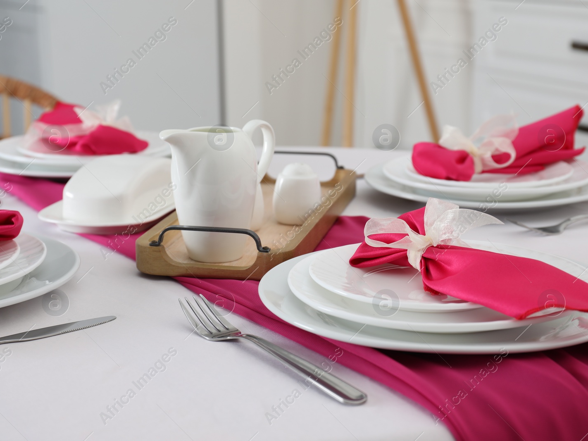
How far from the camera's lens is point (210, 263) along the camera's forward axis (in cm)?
76

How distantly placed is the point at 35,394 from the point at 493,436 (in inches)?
14.2

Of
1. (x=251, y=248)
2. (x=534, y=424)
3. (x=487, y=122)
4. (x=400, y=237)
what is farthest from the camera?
(x=487, y=122)

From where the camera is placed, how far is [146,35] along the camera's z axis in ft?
9.90

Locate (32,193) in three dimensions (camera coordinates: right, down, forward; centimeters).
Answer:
(-46, -5, 107)

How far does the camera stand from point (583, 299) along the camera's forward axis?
1.63 ft

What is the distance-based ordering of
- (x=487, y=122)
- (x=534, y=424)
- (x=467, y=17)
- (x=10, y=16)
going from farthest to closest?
(x=10, y=16) > (x=467, y=17) > (x=487, y=122) > (x=534, y=424)

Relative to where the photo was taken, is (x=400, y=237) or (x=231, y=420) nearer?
(x=231, y=420)

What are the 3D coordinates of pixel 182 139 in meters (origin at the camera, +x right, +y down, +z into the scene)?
(-0.13, -0.09, 0.70)

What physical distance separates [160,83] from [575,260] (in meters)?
2.66

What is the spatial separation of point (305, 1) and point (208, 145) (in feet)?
8.81

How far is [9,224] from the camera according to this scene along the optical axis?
72 cm

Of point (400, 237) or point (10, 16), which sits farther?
point (10, 16)

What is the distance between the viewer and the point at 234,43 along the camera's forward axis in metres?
3.06

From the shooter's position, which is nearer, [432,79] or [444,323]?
[444,323]

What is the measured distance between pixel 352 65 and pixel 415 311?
2.26 meters

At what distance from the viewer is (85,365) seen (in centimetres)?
54

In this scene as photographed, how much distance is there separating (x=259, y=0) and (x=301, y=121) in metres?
0.70

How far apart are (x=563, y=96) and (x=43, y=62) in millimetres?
2506

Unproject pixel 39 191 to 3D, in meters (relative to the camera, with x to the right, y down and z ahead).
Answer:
(-0.45, -0.05, 1.08)

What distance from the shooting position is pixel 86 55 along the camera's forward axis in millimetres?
3029

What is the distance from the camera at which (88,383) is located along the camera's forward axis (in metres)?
0.51

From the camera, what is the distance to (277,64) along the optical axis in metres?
3.20
